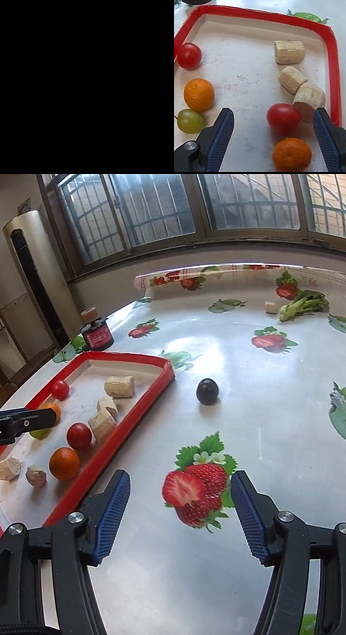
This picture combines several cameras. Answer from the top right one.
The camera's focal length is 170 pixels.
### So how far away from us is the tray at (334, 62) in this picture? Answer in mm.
Depth: 212 millimetres.

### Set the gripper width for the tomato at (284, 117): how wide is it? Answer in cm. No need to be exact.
My estimate is 3 centimetres.

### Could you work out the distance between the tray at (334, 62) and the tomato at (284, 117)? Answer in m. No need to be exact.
About 0.10 metres.

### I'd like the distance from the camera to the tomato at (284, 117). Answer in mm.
I'd estimate 159 millimetres.

